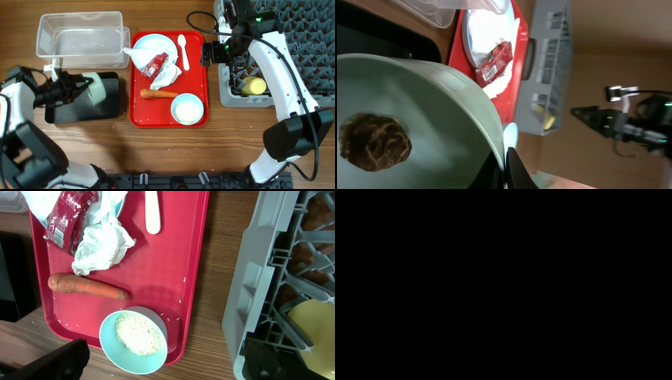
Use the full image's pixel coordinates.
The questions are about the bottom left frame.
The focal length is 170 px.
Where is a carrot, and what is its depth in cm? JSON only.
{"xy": [86, 286], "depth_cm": 29.0}
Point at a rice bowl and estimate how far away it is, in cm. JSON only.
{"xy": [137, 338], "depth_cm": 30.9}
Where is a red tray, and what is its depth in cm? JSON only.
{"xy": [172, 259], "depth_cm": 26.5}
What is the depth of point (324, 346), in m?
0.17
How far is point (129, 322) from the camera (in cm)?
30.4
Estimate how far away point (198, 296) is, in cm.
27.4
